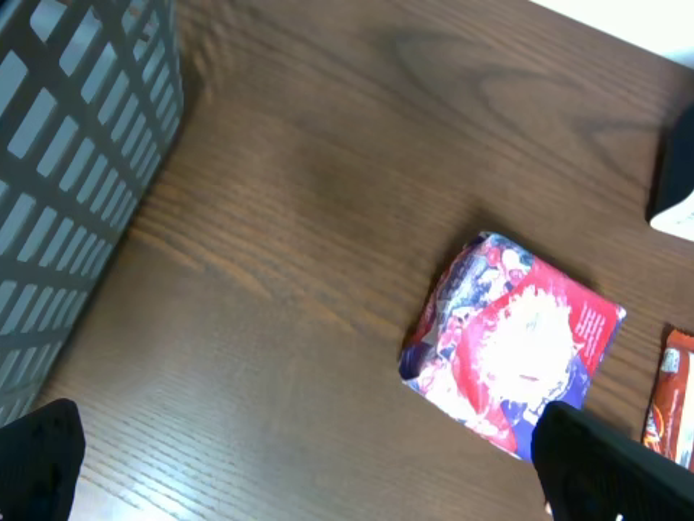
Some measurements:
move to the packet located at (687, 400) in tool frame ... Right by 30 centimetres, down by 19 centimetres, forward by 21 centimetres
